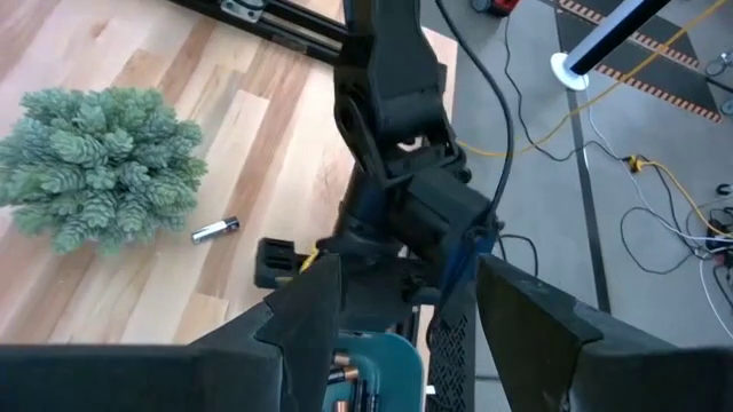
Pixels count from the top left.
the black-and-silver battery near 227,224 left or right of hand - left
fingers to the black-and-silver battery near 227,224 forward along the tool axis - 27.8 centimeters
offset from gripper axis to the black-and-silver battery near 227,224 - 16.9 centimeters to the left / 10.3 centimeters down
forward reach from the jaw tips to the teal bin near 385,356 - 20.1 centimeters
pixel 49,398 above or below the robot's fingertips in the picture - below
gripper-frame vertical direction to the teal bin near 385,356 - down
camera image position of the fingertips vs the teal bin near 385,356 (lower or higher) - higher
